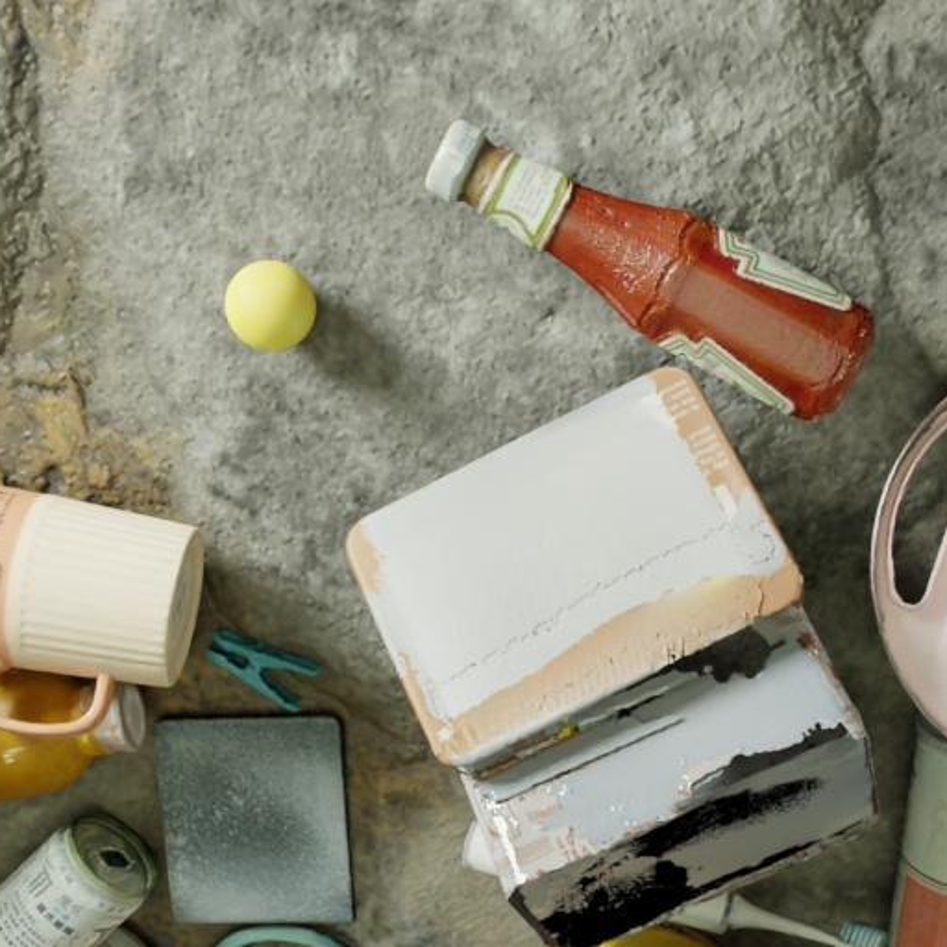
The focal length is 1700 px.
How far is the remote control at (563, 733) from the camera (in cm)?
85.4
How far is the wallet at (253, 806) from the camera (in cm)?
88.6
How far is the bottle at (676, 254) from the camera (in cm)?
75.1
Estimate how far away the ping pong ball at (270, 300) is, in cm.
76.9
